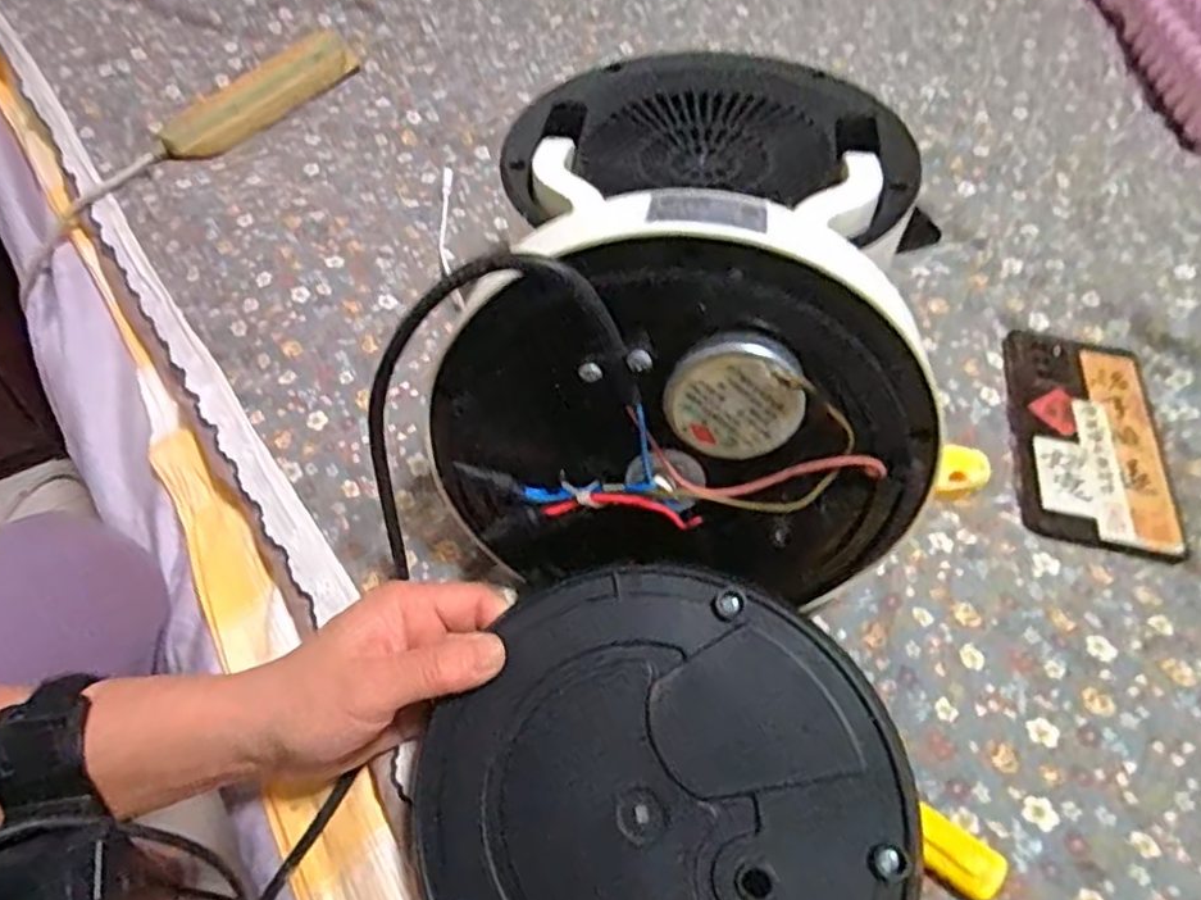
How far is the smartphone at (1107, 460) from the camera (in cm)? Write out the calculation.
Edge pixels: (1008, 333), (1187, 556)
True span across the line of sight ≈ 16.5 cm
Span in the image = √((1187 - 1008)² + (556 - 333)²) = 286 px
Focal length ≈ 770 px
Distance = focal length · true span / span in the image = 770 · 16.5 / 286 = 44.4 cm
